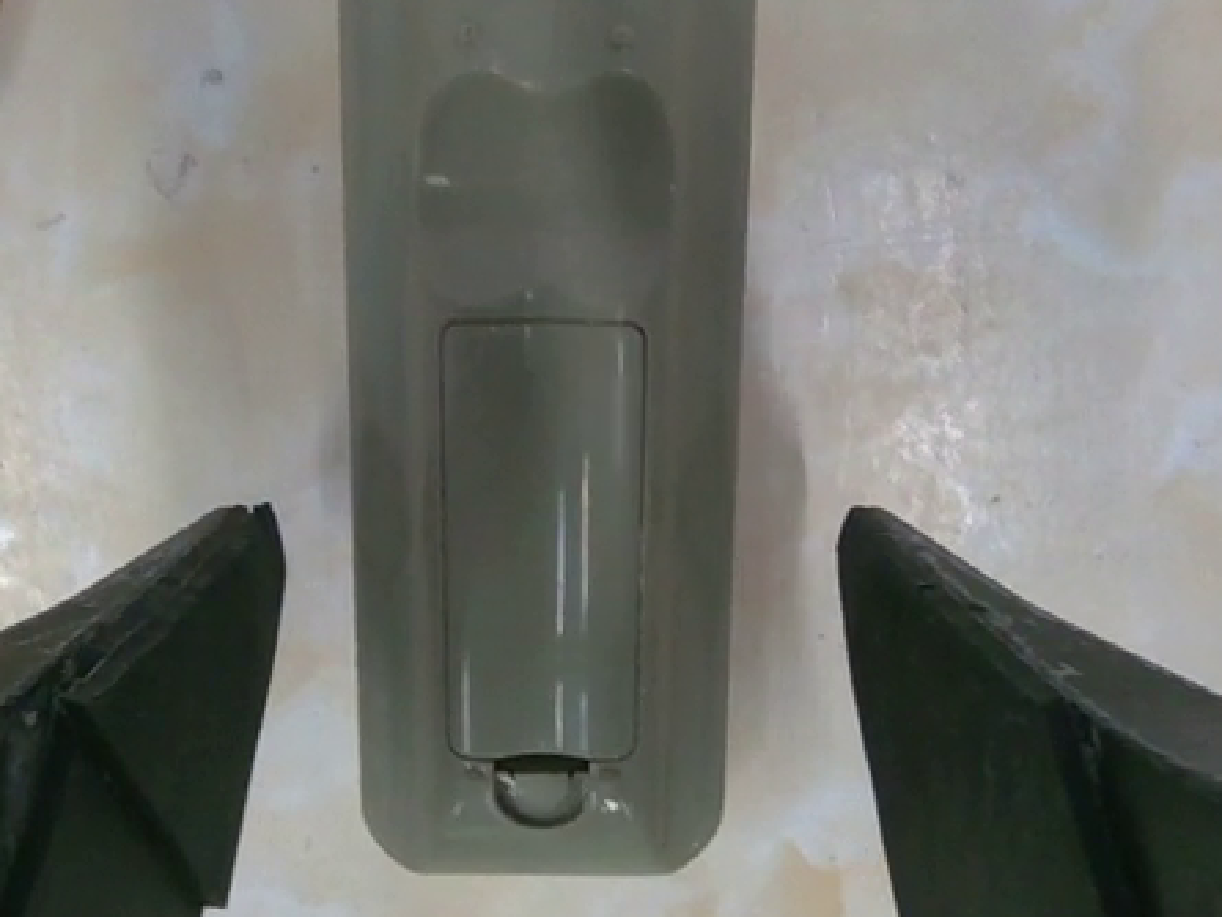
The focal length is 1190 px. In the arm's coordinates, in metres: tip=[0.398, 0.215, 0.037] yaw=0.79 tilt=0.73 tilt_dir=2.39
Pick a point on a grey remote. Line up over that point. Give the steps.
Grey remote: at (547, 347)
Going straight down, the gripper lands at: (551, 531)
Error right in the picture: about -0.001 m
Error up in the picture: about 0.023 m
Picture right, in the arm's axes = (cos(yaw), sin(yaw)) = (cos(0.79), sin(0.79)) = (0.704, 0.710)
Picture up, in the arm's axes = (-sin(yaw), cos(yaw)) = (-0.710, 0.704)
Move = error right * picture right + error up * picture up = -0.001 * (0.704, 0.710) + 0.023 * (-0.710, 0.704) = (-0.017, 0.015) m
New position = tip + move = (0.398, 0.215) + (-0.017, 0.015) = (0.381, 0.230) m
Length of the move = sqrt((-0.017)^2 + 0.015^2) = 0.023 m
Lined up to begin with (within 0.02 m)? 0.023 >= 0.02, so no
